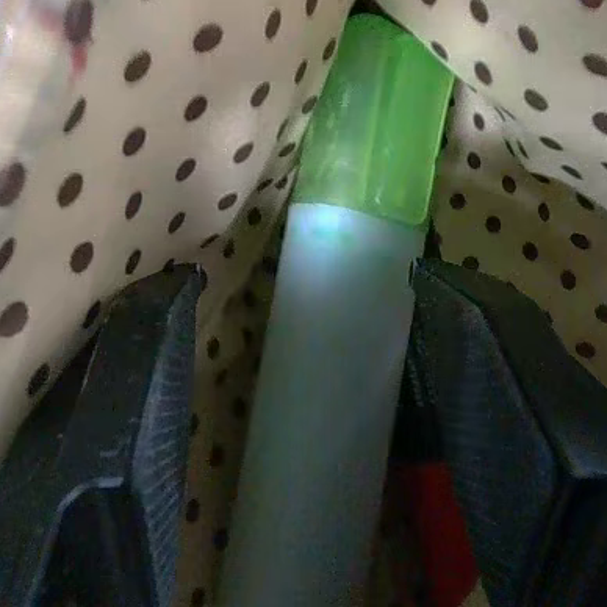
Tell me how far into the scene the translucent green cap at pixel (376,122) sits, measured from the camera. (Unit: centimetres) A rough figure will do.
It's about 11 centimetres away.
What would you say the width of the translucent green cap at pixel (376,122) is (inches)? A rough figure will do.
I'd put it at 1 inch.
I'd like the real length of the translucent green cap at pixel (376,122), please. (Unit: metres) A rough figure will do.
close to 0.03 metres
